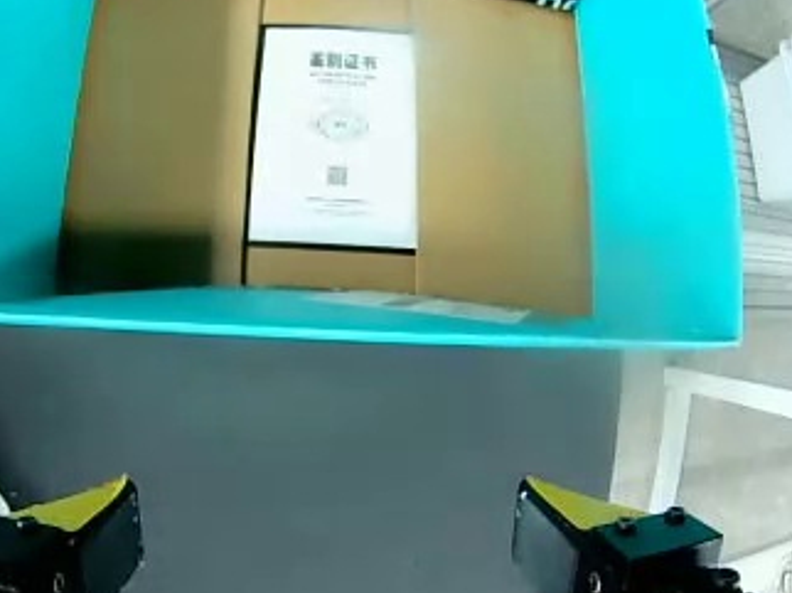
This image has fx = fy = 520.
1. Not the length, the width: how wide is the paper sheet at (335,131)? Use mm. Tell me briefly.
The paper sheet at (335,131) is approximately 111 millimetres in width.
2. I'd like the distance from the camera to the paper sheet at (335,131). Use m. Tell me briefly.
The distance between the lens and the paper sheet at (335,131) is 0.346 metres.
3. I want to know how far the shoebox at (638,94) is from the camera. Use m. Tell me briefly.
In camera coordinates, the shoebox at (638,94) has a depth of 0.274 metres.
